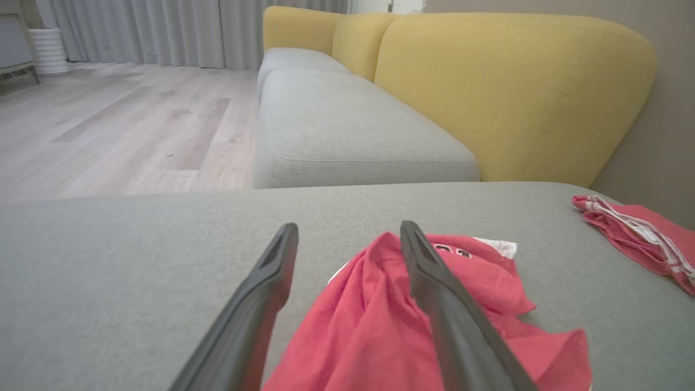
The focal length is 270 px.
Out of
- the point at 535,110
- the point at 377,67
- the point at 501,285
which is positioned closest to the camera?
the point at 501,285

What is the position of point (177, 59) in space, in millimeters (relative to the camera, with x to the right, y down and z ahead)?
(-2013, -1755, 3051)

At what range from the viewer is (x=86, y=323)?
183 mm

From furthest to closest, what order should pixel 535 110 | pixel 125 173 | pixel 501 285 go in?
pixel 125 173, pixel 535 110, pixel 501 285

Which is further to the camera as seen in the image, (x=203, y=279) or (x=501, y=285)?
(x=203, y=279)

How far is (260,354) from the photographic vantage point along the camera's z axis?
67 mm

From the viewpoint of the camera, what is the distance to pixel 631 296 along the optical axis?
0.263m

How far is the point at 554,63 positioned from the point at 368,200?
53.6 centimetres

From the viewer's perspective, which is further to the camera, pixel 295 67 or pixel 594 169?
pixel 295 67

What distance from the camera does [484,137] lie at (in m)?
0.721

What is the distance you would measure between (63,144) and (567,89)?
1.921 metres

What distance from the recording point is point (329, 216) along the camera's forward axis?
322 mm

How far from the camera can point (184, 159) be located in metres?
1.183

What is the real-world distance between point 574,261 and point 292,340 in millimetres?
328

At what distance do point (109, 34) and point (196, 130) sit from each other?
264.2 cm

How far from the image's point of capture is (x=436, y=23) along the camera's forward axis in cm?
98.1

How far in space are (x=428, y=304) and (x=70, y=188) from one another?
1342 millimetres

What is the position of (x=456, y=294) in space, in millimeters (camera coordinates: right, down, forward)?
(29, 23, 70)

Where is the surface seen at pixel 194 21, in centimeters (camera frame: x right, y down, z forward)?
(-172.7, -210.0, 288.8)

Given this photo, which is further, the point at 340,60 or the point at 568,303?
the point at 340,60

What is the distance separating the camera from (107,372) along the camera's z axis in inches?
6.28

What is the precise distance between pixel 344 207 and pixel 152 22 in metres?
3.865

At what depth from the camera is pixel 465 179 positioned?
674mm
